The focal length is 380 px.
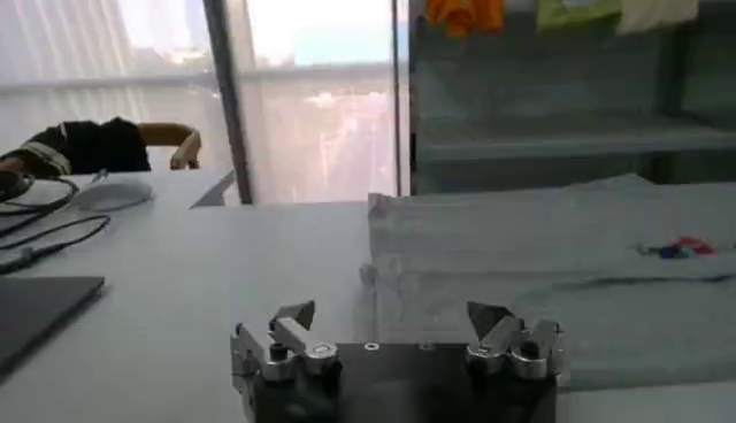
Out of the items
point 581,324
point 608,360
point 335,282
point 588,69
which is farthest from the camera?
point 588,69

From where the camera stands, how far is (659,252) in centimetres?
36.0

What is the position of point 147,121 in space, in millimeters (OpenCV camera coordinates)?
(-975, -418, 1658)

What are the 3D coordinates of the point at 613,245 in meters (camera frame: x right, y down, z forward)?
(0.244, 0.029, 0.377)

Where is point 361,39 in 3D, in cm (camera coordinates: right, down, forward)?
(-3.0, -68.7, 147.0)

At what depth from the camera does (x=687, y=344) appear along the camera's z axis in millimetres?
251

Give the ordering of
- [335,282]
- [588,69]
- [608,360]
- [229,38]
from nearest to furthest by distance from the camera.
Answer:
[608,360] < [335,282] < [588,69] < [229,38]

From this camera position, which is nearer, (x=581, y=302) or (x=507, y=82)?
(x=581, y=302)

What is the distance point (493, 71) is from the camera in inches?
51.40

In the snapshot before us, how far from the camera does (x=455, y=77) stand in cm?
131.3

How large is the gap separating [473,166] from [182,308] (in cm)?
124.2

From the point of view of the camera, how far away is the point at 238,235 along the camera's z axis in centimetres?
44.3

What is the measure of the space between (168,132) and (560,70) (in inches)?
58.35

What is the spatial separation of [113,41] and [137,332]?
1.716 meters

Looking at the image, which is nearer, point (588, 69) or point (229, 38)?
point (588, 69)

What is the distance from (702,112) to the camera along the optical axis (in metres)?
1.200

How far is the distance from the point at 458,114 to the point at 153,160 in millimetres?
1284

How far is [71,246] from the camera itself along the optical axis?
0.439 metres

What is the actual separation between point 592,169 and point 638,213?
1102 mm

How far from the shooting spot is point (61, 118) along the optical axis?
5.435 ft

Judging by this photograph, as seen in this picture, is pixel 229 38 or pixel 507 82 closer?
pixel 507 82

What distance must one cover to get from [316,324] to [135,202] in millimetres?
423

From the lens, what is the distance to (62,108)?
1.639 meters
